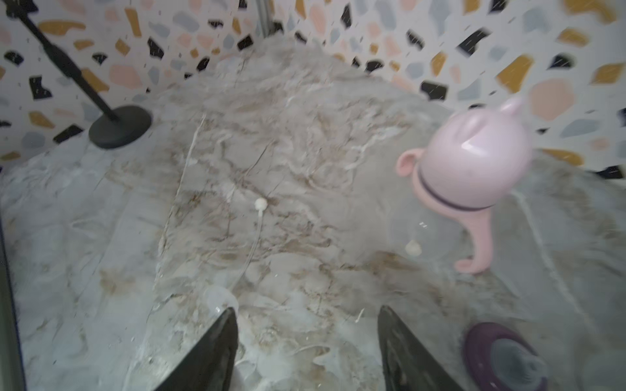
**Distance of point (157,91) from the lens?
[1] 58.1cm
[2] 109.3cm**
1

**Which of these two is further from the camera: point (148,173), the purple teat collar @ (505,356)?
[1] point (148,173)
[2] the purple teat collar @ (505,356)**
1

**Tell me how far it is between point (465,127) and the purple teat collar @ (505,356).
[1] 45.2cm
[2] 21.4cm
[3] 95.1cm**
2

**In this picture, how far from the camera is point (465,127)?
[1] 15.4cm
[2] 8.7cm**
1

